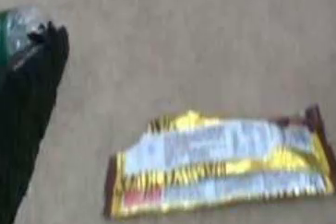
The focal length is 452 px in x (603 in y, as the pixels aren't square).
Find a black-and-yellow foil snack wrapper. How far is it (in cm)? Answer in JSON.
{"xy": [221, 163], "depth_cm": 40.7}
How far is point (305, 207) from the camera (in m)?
0.39
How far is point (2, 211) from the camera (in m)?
0.09
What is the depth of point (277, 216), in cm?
38.5
